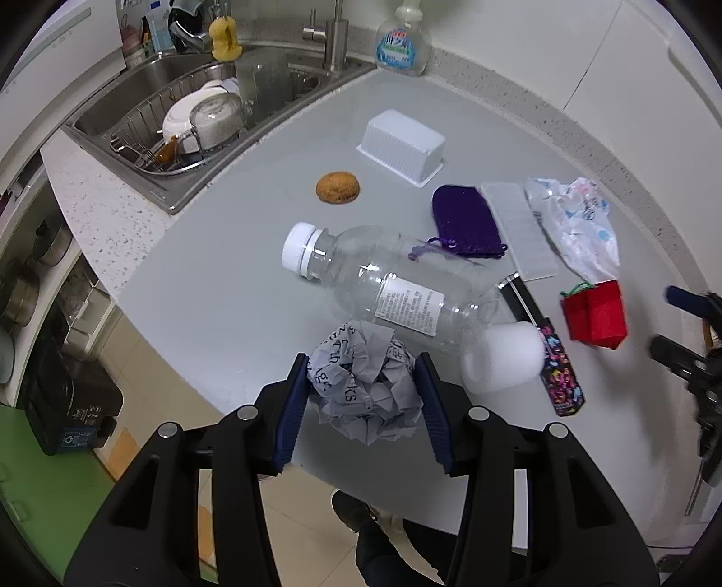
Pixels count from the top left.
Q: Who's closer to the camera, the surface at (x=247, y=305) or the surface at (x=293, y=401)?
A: surface at (x=293, y=401)
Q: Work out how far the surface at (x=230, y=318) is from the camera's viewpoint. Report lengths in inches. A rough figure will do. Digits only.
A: 7
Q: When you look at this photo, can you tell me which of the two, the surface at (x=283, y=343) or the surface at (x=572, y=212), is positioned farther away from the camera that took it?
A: surface at (x=572, y=212)
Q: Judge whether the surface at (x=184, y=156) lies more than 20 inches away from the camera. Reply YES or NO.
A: NO.
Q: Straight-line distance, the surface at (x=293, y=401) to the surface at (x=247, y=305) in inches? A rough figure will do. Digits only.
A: 5
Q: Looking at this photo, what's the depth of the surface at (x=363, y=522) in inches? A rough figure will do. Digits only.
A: 28
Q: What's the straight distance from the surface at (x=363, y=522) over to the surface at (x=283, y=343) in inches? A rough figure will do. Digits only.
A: 36
